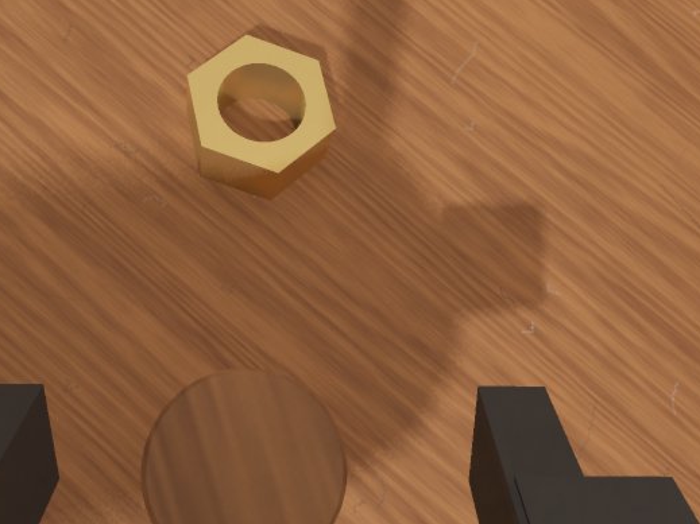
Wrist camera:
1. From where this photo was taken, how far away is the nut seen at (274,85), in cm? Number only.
20.2
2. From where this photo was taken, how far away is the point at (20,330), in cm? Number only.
17.9
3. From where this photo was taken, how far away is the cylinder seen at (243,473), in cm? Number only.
15.3
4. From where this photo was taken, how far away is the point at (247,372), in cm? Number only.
16.0
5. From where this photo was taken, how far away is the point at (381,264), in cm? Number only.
20.2
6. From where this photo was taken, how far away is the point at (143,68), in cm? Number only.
20.5
